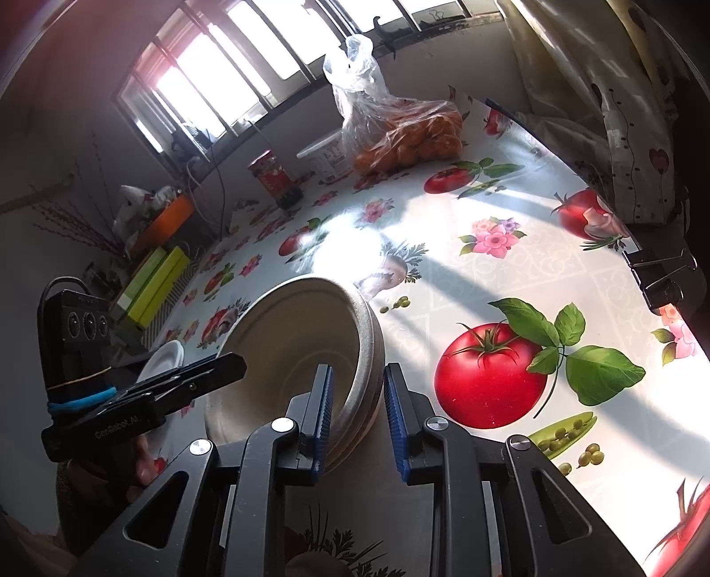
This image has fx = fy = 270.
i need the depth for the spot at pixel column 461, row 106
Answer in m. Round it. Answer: 0.42
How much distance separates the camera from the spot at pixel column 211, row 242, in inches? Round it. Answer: 34
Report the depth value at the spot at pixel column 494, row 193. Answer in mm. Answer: 242
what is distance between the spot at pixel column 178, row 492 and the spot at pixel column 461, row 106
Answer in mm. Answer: 643
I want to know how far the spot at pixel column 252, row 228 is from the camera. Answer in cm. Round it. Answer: 65
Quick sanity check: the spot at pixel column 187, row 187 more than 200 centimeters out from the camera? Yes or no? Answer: No.
